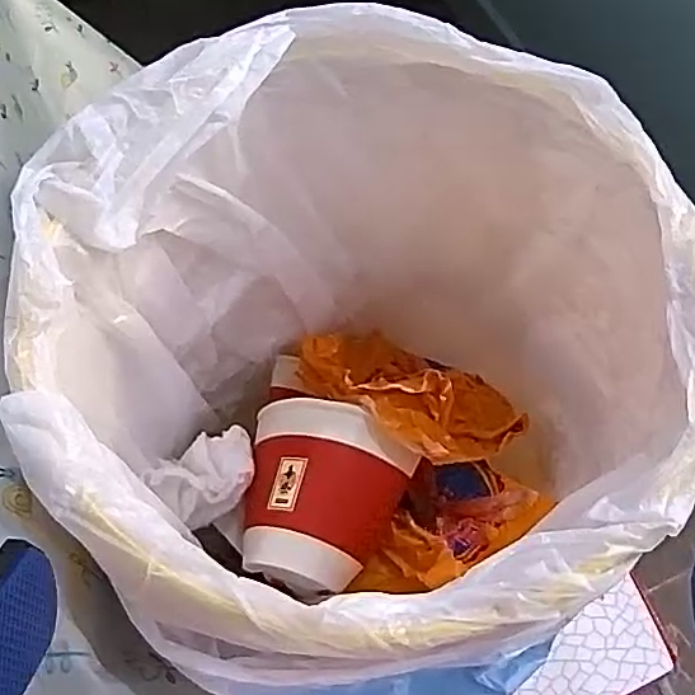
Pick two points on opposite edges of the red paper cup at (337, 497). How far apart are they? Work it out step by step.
Real span ≈ 7.2 cm
Edges: (253, 460), (390, 521)
Apparent span = √((390 − 253)² + (521 − 460)²) = 150 px
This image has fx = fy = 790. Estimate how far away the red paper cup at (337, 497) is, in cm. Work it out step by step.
Depth = focal length × real span / apparent span = 790 × 7.2 / 150 = 37.9 cm
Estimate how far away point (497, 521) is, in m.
0.367
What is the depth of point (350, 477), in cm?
36.5
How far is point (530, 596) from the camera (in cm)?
20.3
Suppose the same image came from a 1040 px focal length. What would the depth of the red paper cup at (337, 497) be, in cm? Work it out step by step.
Depth = focal length × real span / apparent span = 1040 × 7.2 / 150 = 49.9 cm
